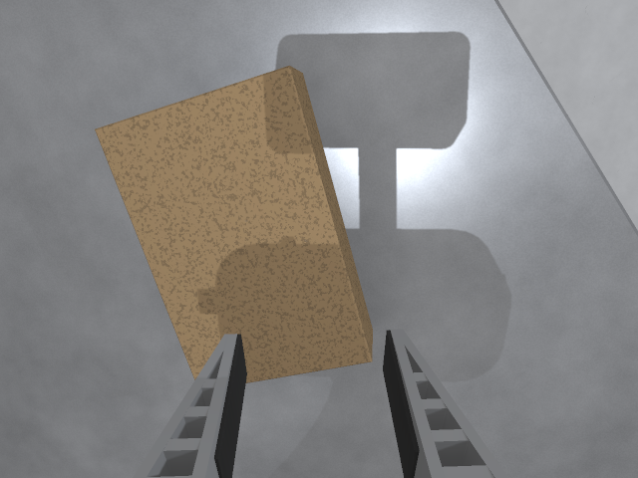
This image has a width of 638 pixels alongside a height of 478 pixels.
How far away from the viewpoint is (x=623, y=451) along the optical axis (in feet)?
0.782

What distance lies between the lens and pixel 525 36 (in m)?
0.822

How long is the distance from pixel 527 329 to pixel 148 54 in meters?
0.244

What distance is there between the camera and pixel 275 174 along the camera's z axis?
185mm

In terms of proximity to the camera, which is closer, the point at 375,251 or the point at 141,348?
the point at 375,251

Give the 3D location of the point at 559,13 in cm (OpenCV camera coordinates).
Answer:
(46.1, -43.2, 80.4)

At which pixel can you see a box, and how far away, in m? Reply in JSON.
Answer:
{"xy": [244, 226], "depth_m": 0.194}

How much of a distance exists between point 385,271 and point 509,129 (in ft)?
0.304

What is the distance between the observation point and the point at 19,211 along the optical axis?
0.247m

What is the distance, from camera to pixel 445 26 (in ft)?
0.625

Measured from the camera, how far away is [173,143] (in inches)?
7.38

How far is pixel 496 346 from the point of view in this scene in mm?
231

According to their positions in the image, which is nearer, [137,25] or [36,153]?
[137,25]

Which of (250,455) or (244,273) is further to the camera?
(250,455)

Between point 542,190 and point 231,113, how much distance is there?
152mm

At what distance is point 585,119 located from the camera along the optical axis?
84.9cm

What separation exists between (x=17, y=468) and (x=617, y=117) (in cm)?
106.0

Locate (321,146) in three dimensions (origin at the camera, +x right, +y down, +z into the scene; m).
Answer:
(0.001, -0.045, 0.207)
